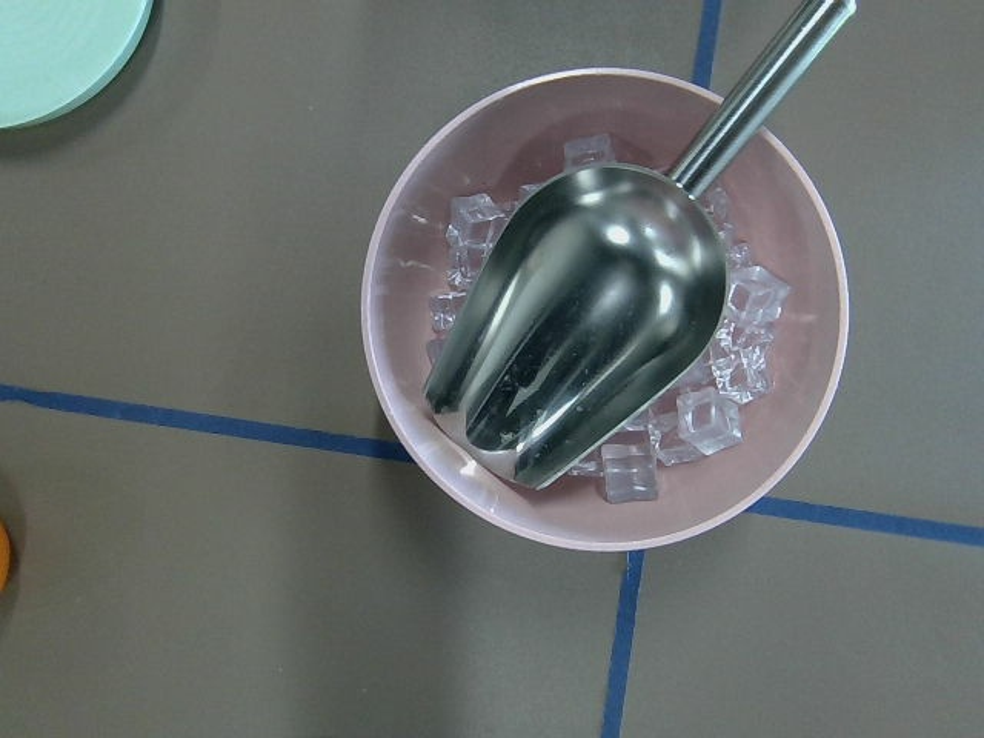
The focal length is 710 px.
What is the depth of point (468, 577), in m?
0.386
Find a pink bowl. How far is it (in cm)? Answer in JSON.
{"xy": [503, 145], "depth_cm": 33.1}
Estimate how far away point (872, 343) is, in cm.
38.7
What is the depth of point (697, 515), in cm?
30.1
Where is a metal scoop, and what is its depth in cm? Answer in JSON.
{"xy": [595, 303], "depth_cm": 30.4}
